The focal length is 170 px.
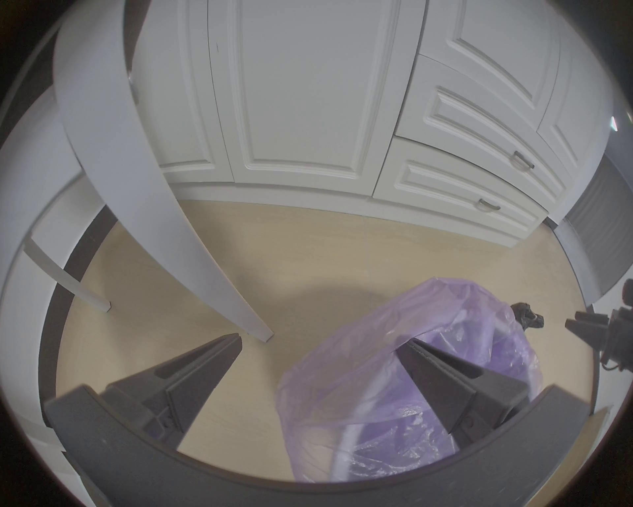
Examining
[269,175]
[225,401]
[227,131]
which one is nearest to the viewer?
[225,401]

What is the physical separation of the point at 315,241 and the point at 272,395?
368mm

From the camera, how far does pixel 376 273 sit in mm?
418

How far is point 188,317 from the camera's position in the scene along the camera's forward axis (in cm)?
31.0

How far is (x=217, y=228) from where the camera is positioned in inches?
18.30

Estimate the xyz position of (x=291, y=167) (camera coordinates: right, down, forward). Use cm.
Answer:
(-6.3, -22.5, 41.3)

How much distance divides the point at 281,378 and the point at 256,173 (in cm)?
48.8

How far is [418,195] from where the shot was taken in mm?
425

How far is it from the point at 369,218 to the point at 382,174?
160mm

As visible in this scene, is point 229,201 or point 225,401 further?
point 229,201

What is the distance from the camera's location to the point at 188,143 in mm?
347

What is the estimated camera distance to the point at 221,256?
0.410 metres

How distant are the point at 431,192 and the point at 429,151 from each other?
12.8 cm

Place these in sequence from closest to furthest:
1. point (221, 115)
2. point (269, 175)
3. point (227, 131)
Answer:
1. point (221, 115)
2. point (227, 131)
3. point (269, 175)

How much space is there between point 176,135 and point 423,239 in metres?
0.800

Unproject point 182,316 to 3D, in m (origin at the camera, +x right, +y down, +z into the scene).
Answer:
(-0.301, 0.138, 0.310)

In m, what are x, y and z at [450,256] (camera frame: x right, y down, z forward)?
(0.435, 0.008, 0.466)

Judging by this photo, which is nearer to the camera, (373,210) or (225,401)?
(225,401)

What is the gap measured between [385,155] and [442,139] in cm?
14.4

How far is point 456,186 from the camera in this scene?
1.231 ft

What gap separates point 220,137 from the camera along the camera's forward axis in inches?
13.42

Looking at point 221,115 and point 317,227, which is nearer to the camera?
point 221,115

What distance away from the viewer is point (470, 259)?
1.531 ft
